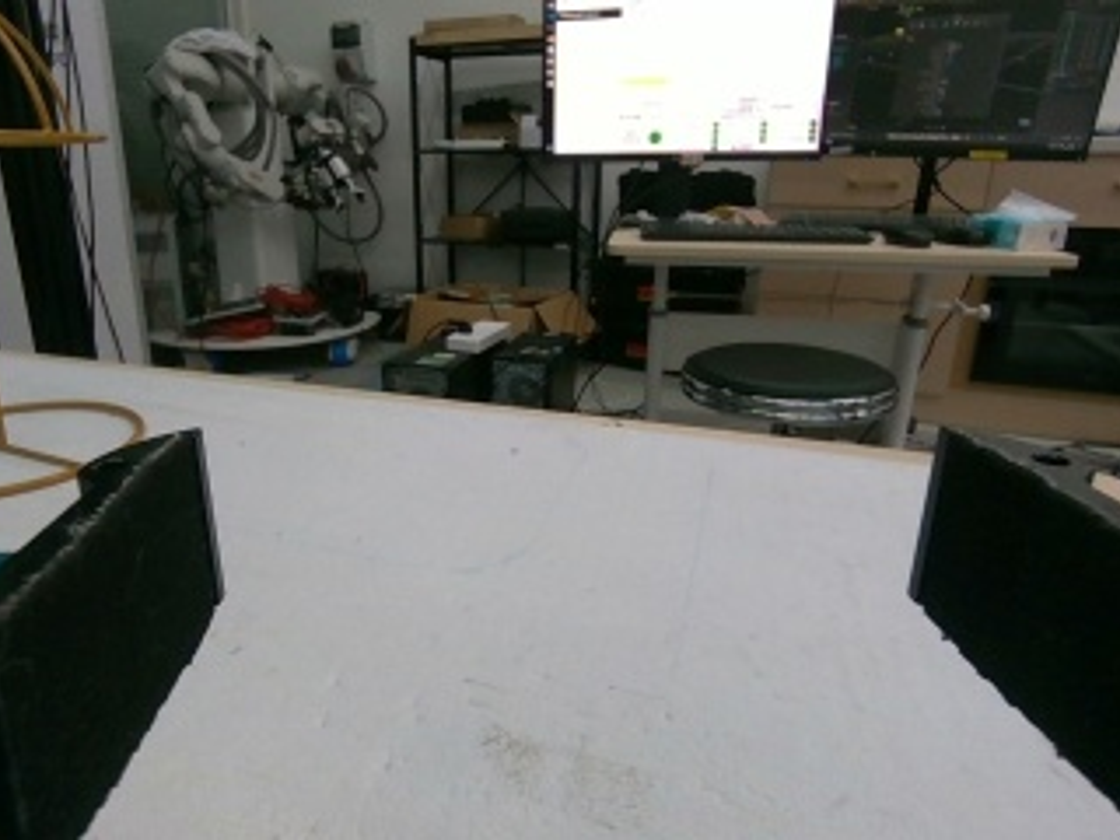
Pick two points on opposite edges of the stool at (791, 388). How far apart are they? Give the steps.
True size ~ 30.0 cm
Edges: (684, 388), (897, 388)
Size in the image = 897 - 684 = 213 px
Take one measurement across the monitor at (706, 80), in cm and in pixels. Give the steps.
True size ~ 57.7 cm
Edges: (547, 80), (824, 80)
Size in the image = 824 - 547 = 277 px
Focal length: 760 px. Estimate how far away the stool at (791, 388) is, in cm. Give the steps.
Distance from the camera = focal length * true size / size in the image = 760 * 30.0 / 213 = 107.0 cm
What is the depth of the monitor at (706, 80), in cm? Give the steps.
Distance from the camera = focal length * true size / size in the image = 760 * 57.7 / 277 = 158.3 cm
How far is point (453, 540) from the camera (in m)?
0.349
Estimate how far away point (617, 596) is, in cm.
30.5
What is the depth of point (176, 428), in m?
0.492
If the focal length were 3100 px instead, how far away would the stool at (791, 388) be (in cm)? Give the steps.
Distance from the camera = focal length * true size / size in the image = 3100 * 30.0 / 213 = 436.6 cm
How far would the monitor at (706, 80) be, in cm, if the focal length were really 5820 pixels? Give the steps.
Distance from the camera = focal length * true size / size in the image = 5820 * 57.7 / 277 = 1212.3 cm
